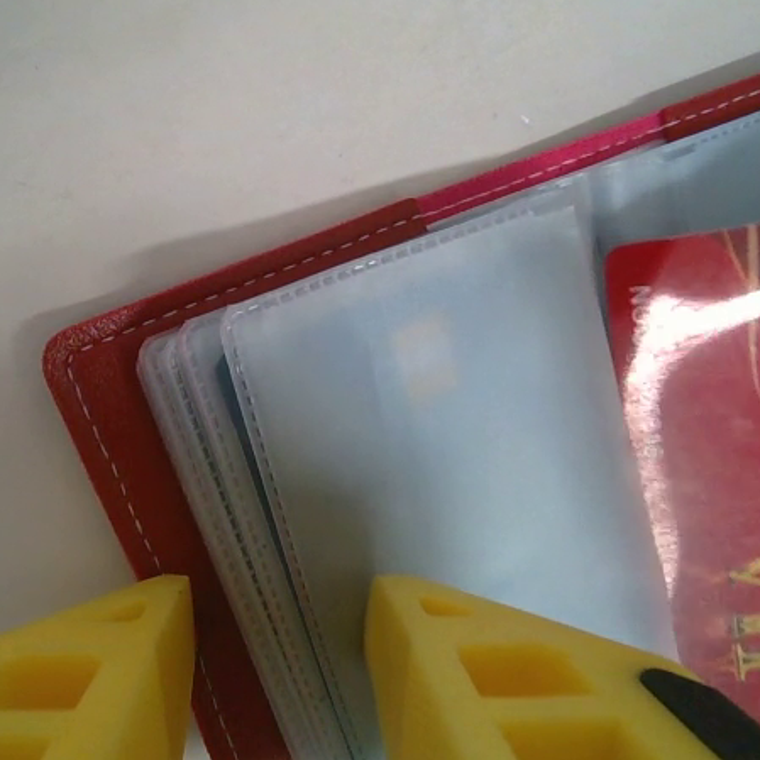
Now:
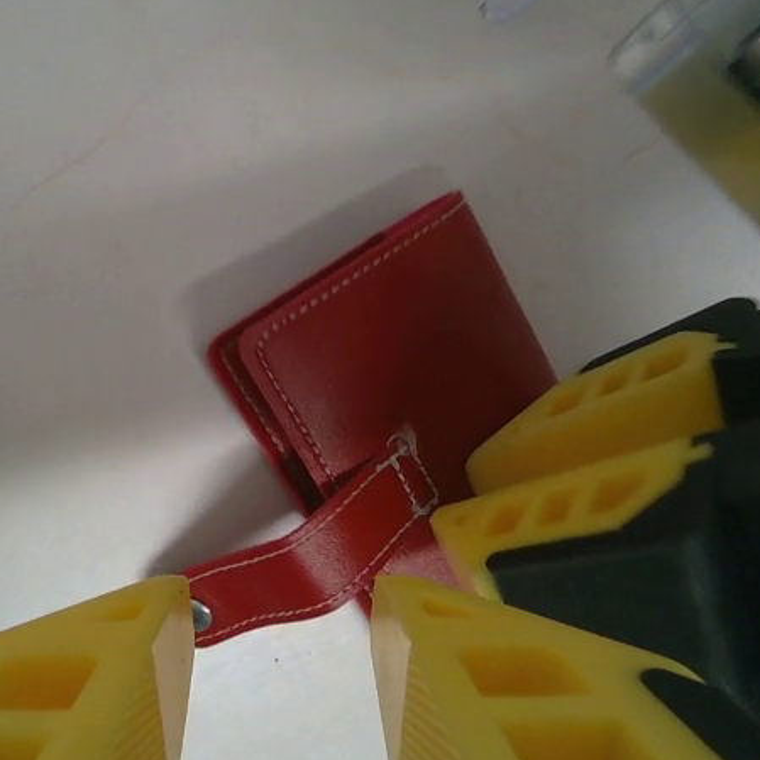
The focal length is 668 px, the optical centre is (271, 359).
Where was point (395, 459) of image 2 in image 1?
moved
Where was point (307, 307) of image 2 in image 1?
moved
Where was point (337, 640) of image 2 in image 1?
hidden
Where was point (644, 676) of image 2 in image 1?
on the gripper
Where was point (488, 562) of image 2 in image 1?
moved
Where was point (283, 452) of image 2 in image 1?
moved
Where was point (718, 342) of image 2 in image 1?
moved
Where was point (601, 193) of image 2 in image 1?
out of view
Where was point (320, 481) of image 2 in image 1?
moved
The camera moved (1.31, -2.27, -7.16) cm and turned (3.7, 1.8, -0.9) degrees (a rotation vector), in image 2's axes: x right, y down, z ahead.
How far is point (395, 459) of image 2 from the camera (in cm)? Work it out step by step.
Same point in image 1: it moved, so can't triangulate
Estimated depth ~ 16.1 cm
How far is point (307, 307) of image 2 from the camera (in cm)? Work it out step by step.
Same point in image 1: it moved, so can't triangulate
Estimated depth ~ 15.7 cm
